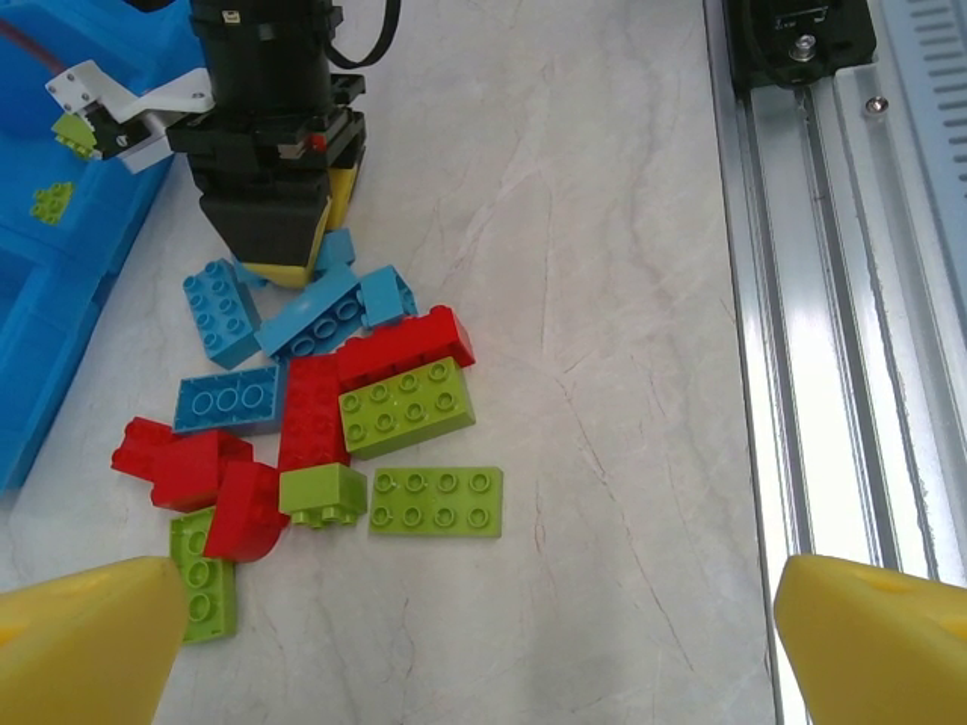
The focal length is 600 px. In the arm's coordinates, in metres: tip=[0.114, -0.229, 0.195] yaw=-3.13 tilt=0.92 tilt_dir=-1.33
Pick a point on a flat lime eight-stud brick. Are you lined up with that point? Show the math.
Flat lime eight-stud brick: pixel (438, 500)
Where the gripper would land if it went straight down: (598, 618)
Error right in the image ~ -0.069 m
Error up in the image ~ 0.053 m
Image right, in the arm's axes = (cos(yaw), sin(yaw)) = (cos(-3.13), sin(-3.13)) = (-1.000, -0.012)
Image up, in the arm's axes = (-sin(yaw), cos(yaw)) = (0.012, -1.000)
Move = error right * image right + error up * image up = -0.069 * (-1.000, -0.012) + 0.053 * (0.012, -1.000) = (0.070, -0.052) m
New position = tip + move = (0.114, -0.229) + (0.070, -0.052) = (0.184, -0.281) m
Distance to move = sqrt(0.070**2 + (-0.052)**2) = 0.087 m
Lined up (within 0.02 m)? 0.087 >= 0.02, so no
